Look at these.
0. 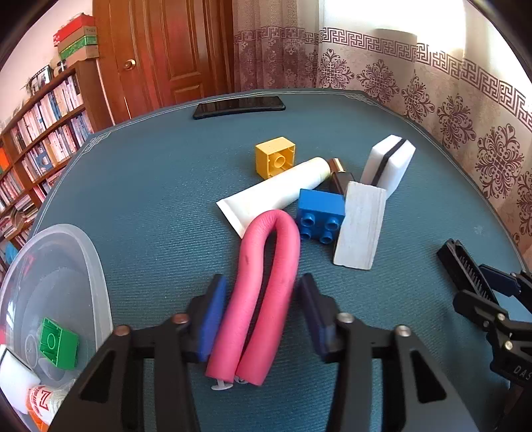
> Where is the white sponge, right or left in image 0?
right
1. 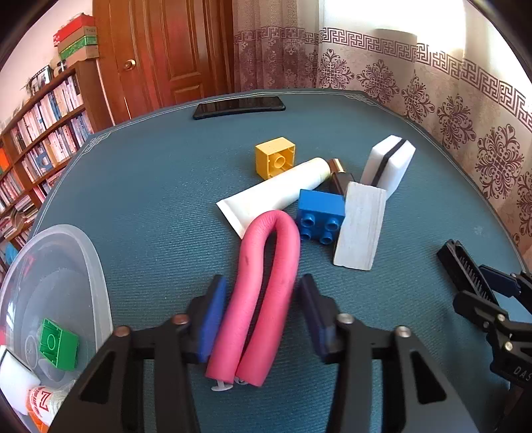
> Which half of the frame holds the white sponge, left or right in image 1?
right
